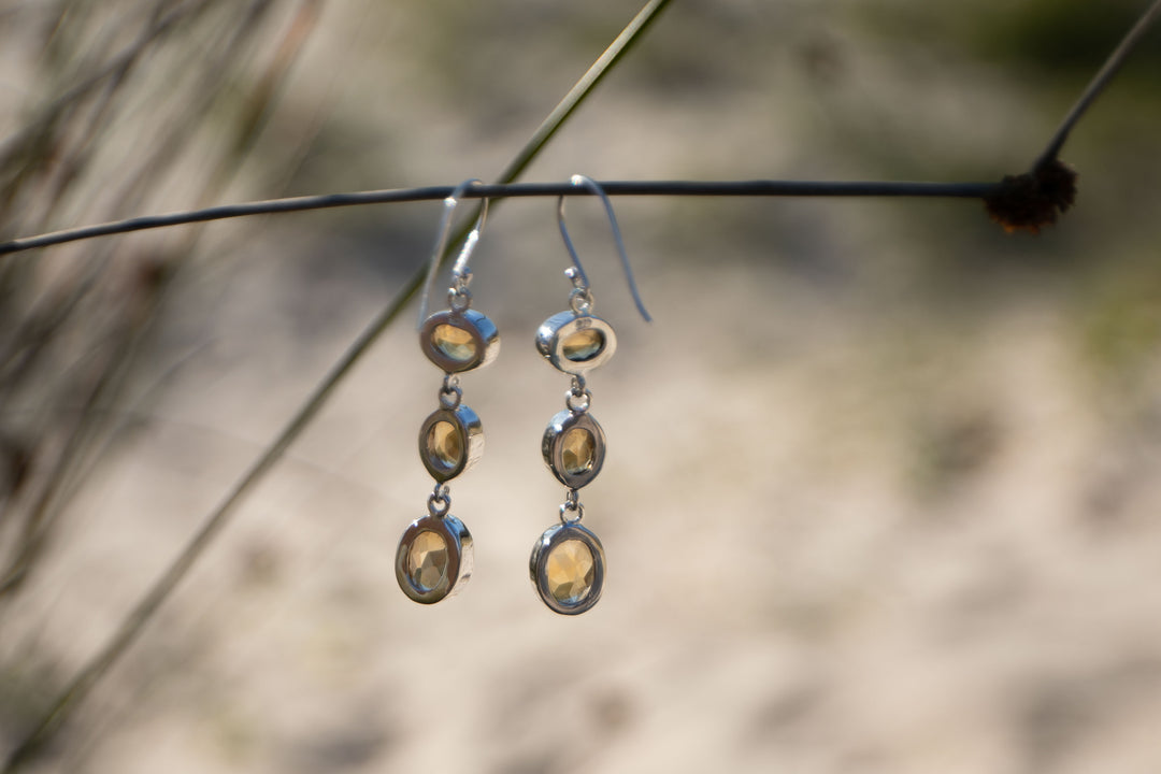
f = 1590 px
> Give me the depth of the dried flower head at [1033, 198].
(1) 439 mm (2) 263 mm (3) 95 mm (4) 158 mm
(4) 158 mm
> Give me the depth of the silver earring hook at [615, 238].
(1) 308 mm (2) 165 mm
(2) 165 mm
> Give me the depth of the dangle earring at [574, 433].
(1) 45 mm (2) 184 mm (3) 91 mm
(2) 184 mm
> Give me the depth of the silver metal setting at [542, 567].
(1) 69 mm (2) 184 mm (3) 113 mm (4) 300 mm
(2) 184 mm
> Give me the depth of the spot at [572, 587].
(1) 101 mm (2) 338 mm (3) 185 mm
(3) 185 mm
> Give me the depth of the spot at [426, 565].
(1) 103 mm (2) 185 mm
(2) 185 mm
